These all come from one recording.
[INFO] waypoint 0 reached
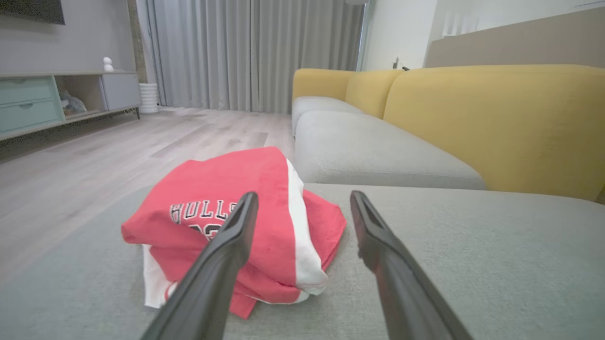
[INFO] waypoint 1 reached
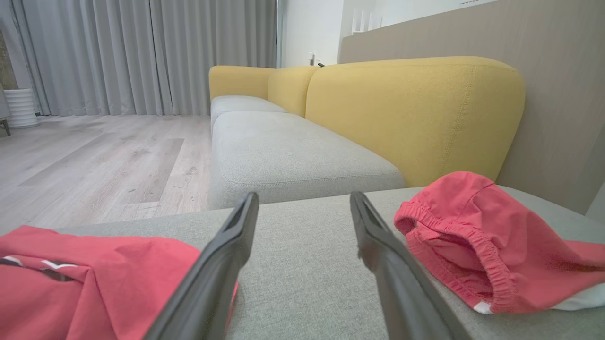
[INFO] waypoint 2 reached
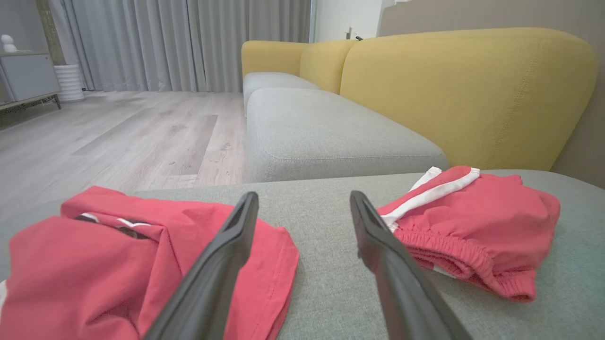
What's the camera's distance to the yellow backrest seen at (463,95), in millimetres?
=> 670 millimeters
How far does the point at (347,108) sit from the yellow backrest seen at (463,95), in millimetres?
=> 401 millimeters
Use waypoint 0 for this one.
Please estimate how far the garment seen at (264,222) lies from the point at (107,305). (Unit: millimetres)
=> 159 millimeters
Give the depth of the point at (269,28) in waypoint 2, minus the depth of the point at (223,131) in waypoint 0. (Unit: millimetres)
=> 719 millimeters
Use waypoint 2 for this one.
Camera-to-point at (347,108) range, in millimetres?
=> 938 millimeters
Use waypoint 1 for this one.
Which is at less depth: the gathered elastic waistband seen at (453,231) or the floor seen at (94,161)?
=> the gathered elastic waistband
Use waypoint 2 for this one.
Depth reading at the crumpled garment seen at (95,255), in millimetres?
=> 152 millimeters
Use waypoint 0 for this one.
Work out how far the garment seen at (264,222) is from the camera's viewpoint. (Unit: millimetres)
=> 203 millimeters
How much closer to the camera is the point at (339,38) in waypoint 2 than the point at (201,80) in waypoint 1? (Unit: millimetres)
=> 859 millimeters
